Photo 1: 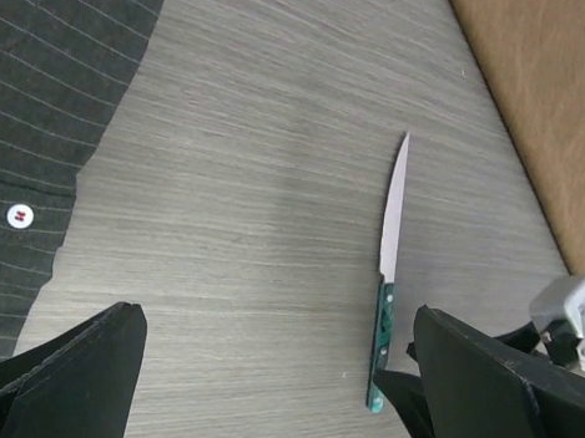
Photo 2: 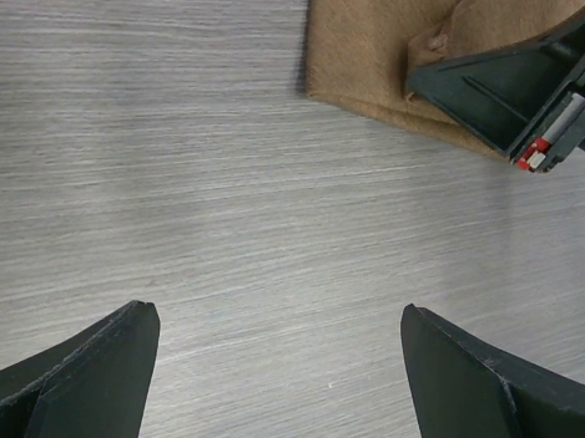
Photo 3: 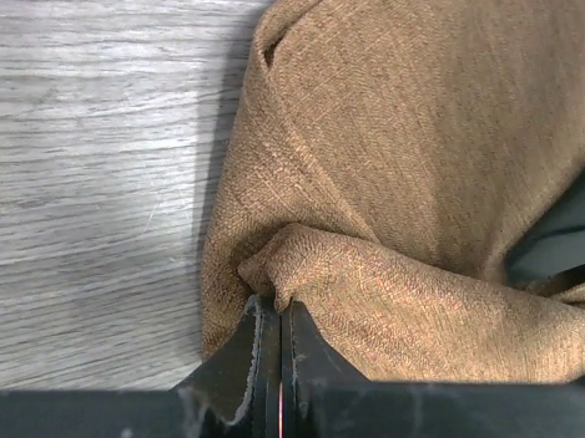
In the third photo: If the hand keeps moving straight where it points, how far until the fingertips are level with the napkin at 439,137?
Approx. 7.3 cm.
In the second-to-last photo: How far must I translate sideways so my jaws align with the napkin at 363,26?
5.5 cm to the right or so.
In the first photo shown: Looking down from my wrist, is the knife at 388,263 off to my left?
no
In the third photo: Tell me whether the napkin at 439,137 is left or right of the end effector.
Right, as far as I can tell.
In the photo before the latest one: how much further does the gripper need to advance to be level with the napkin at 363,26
About 24.5 cm, forward only.
